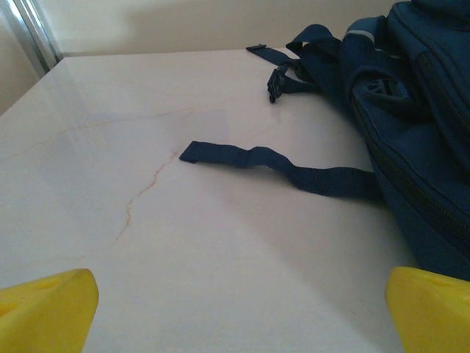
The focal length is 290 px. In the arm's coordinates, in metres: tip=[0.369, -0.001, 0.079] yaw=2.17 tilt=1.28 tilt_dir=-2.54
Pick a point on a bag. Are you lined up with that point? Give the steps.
Bag: pixel (395, 75)
Going straight down, the gripper lands at: (244, 350)
Offset right in the image ≈ 0.115 m
Offset up in the image ≈ 0.160 m
Image right, in the arm's axes = (cos(yaw), sin(yaw)) = (cos(2.17), sin(2.17)) = (-0.564, 0.826)
Image up, in the arm's axes = (-sin(yaw), cos(yaw)) = (-0.826, -0.564)
Move = offset right · image right + offset up · image up = 0.115 · (-0.564, 0.826) + 0.160 · (-0.826, -0.564) = (-0.197, 0.005) m
Goal = tip + move = (0.369, -0.001) + (-0.197, 0.005) = (0.172, 0.004) m
Distance to move = √((-0.197)² + 0.005²) = 0.197 m
Lined up (within 0.02 m)? 0.197 ≥ 0.02, so no
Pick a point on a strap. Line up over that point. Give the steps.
Strap: pixel (351, 183)
Going straight down, the gripper lands at: (244, 350)
Offset right in the image ≈ 0.078 m
Offset up in the image ≈ 0.102 m
Image right, in the arm's axes = (cos(yaw), sin(yaw)) = (cos(2.17), sin(2.17)) = (-0.564, 0.826)
Image up, in the arm's axes = (-sin(yaw), cos(yaw)) = (-0.826, -0.564)
Move = offset right · image right + offset up · image up = 0.078 · (-0.564, 0.826) + 0.102 · (-0.826, -0.564) = (-0.128, 0.007) m
Goal = tip + move = (0.369, -0.001) + (-0.128, 0.007) = (0.241, 0.006) m
Distance to move = √((-0.128)² + 0.007²) = 0.128 m
Lined up before moving (within 0.02 m)? 0.128 ≥ 0.02, so no
